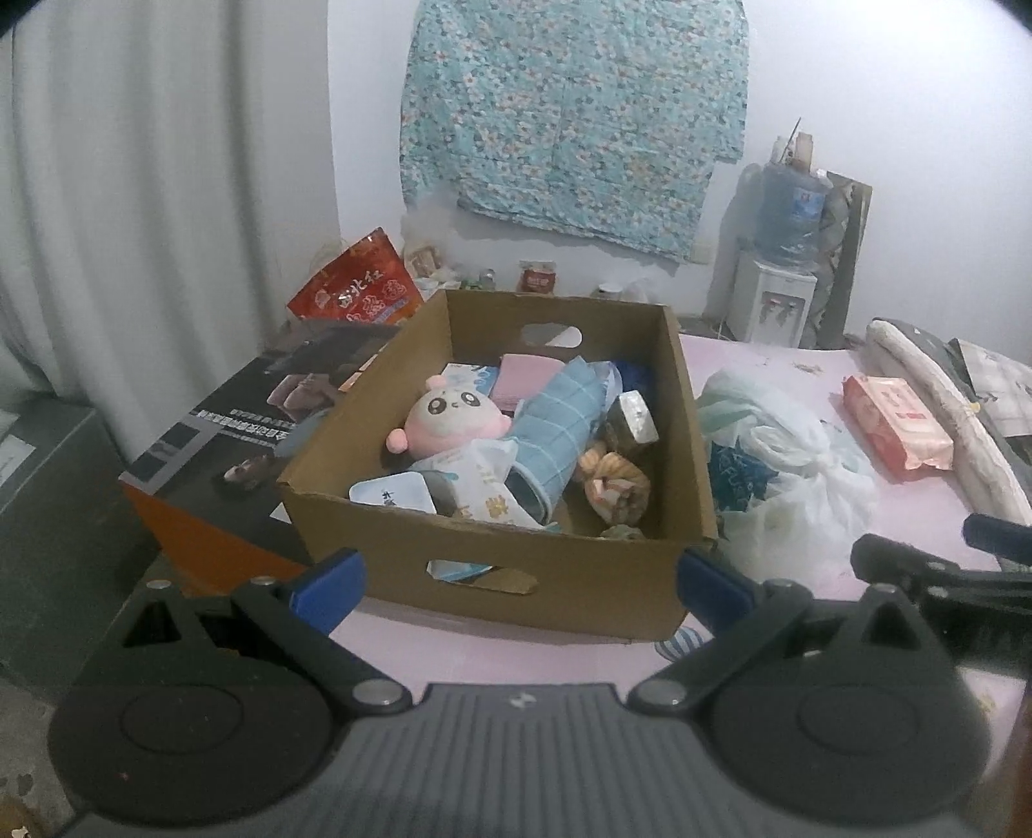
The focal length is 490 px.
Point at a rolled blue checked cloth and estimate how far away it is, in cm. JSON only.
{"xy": [555, 419], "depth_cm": 39.9}
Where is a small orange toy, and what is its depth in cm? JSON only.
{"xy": [613, 487], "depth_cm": 36.7}
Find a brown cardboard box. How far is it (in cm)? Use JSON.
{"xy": [555, 594], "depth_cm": 29.0}
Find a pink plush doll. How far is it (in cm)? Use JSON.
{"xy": [449, 419], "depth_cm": 39.9}
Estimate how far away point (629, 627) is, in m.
0.304
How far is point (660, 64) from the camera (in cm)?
136.9
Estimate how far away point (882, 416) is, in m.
0.482
